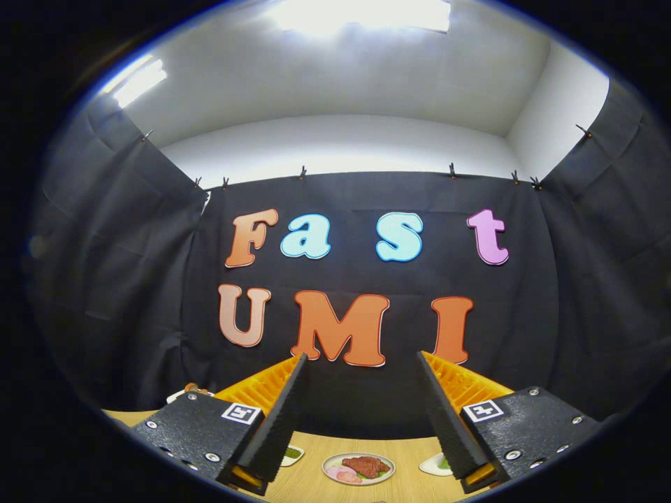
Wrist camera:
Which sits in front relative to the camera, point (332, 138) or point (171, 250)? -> point (171, 250)
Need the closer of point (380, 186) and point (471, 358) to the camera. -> point (471, 358)
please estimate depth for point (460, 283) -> approximately 76.5 centimetres
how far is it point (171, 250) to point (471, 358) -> approximately 149.0 centimetres
